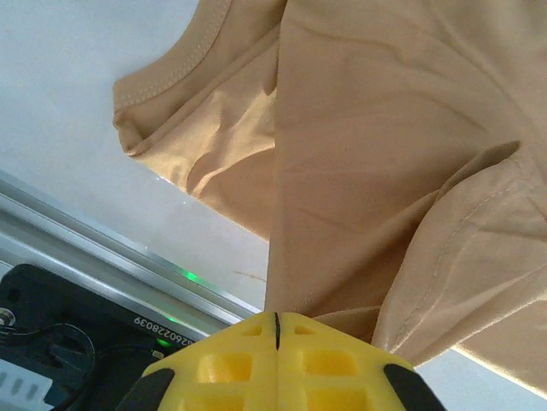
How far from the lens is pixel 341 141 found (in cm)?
16.2

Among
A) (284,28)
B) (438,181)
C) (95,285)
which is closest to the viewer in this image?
(284,28)

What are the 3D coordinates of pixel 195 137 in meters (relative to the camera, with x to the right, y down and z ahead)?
(-0.037, -0.032, 0.158)

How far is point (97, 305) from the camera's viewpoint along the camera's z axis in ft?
0.671

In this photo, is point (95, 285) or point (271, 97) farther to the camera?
point (95, 285)

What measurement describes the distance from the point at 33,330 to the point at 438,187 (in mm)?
253

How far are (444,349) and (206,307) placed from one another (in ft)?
0.463

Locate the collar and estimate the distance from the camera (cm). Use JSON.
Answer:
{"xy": [163, 81], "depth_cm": 16.3}

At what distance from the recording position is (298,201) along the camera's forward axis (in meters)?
0.170

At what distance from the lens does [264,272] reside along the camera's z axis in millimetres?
201

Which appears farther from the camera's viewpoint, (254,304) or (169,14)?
(254,304)

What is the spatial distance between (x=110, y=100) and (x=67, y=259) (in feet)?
0.320

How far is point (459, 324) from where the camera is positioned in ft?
0.606

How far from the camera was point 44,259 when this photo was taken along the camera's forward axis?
195mm

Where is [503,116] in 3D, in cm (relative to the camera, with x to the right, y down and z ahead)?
(11.2, -4.3, 16.2)

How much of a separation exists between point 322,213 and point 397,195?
1.54 inches

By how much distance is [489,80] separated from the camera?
0.511ft

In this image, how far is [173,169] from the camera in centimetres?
16.6
